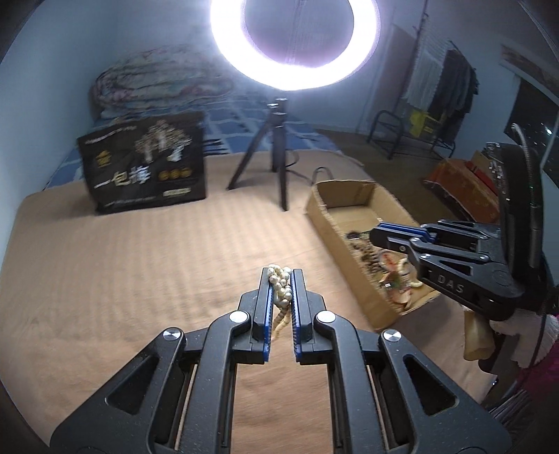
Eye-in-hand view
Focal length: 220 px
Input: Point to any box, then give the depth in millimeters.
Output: 335,196, 410 mm
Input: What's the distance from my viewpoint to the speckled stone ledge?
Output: No speckled stone ledge in view, so I can't say.
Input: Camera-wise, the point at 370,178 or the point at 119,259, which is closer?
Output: The point at 119,259
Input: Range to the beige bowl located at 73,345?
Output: I don't see any beige bowl in this image.
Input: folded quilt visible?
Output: Yes
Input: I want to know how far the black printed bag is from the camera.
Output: ~312 mm
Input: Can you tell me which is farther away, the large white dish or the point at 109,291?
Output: This photo doesn't show any large white dish.
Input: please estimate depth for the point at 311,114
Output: ~1756 mm
